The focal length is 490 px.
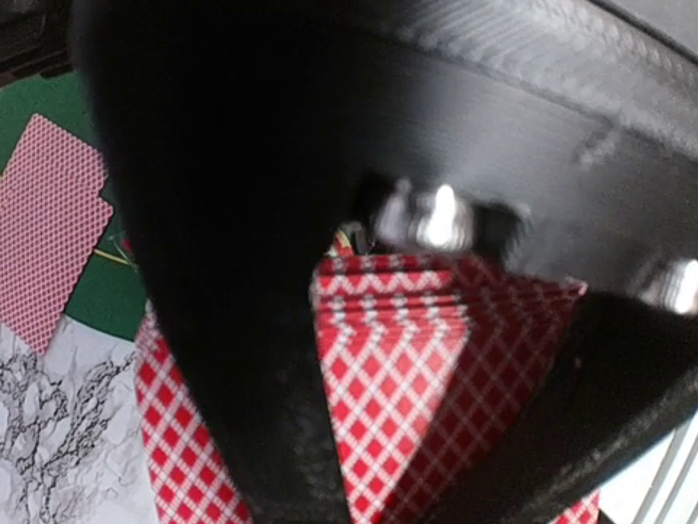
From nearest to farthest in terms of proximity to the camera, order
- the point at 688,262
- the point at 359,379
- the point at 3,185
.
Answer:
the point at 688,262
the point at 359,379
the point at 3,185

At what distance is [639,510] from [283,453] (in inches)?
11.29

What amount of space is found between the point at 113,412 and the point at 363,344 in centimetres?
21.7

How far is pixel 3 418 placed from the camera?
22.1 centimetres

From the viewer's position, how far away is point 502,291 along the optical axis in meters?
0.060

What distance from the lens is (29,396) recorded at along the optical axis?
0.222 metres

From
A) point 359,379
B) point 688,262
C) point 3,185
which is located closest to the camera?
point 688,262

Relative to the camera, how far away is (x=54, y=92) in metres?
0.221

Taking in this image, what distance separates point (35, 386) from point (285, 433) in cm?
25.1

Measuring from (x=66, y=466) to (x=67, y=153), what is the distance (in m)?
0.165

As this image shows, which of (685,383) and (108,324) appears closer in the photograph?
(685,383)

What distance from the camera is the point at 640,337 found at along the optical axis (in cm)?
4.7

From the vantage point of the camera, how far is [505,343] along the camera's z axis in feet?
0.189

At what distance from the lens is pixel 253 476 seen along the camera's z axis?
0.042 m

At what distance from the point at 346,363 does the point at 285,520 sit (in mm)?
19

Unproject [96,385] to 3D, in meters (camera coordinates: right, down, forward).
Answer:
(-0.129, 0.062, 0.223)

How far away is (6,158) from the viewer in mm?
221

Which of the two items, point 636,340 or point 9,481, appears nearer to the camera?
point 636,340

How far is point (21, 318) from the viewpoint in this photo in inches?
8.65

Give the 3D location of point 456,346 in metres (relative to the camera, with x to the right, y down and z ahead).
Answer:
(0.013, 0.010, 0.057)

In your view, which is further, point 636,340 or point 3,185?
point 3,185

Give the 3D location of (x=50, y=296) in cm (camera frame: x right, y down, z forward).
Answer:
(-15.4, 1.8, 22.0)
